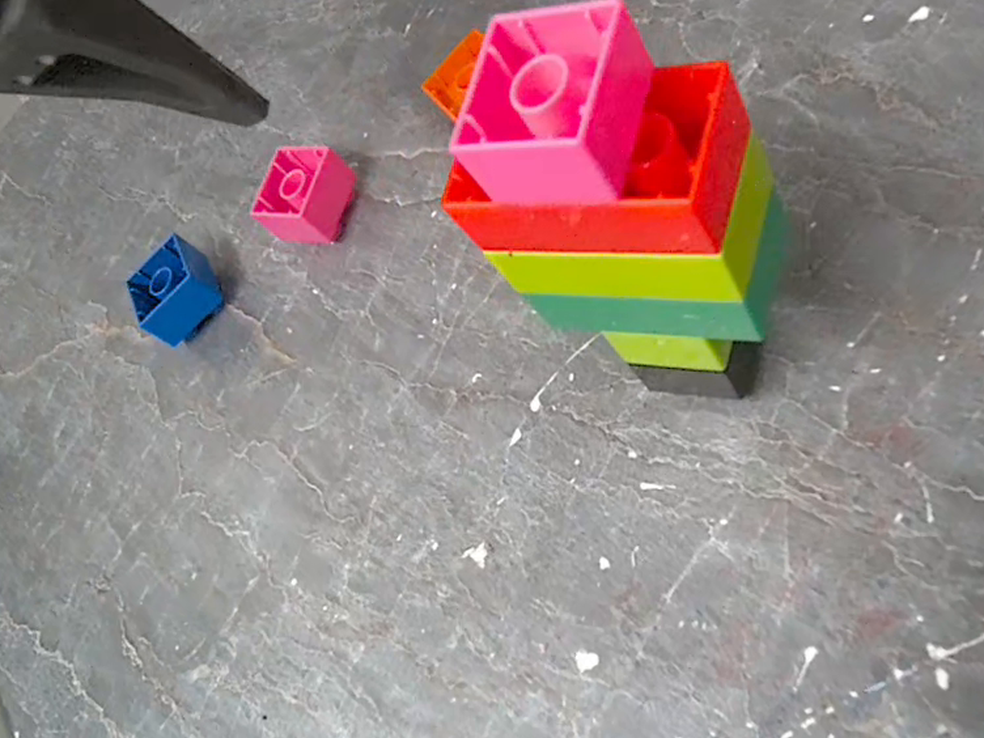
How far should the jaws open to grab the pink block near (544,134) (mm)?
37
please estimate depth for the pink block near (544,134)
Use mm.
184
